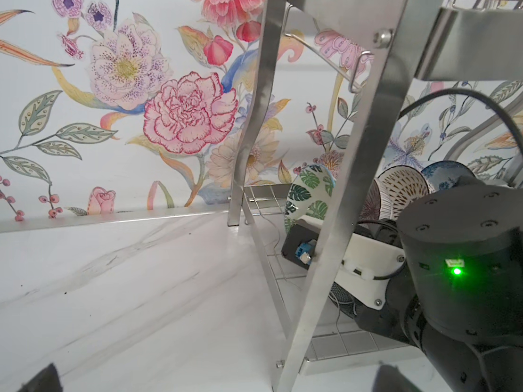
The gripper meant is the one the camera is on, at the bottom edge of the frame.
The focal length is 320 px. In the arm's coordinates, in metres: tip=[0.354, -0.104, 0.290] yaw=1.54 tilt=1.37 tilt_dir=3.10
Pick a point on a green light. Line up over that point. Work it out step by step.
Green light: at (456, 270)
Going straight down, the gripper lands: below the picture
Error right in the picture ≈ 0.119 m
Error up in the picture ≈ 0.061 m
Picture right, in the arm's axes = (cos(yaw), sin(yaw)) = (cos(1.54), sin(1.54)) = (0.031, 1.000)
Picture up, in the arm's axes = (-sin(yaw), cos(yaw)) = (-1.000, 0.031)
Move = error right × picture right + error up × picture up = 0.119 × (0.031, 1.000) + 0.061 × (-1.000, 0.031) = (-0.057, 0.121) m
Target = tip + move = (0.354, -0.104) + (-0.057, 0.121) = (0.297, 0.017) m
Length of the move = √((-0.057)² + 0.121²) = 0.134 m
Lined up before the move (within 0.02 m)? 0.134 ≥ 0.02, so no
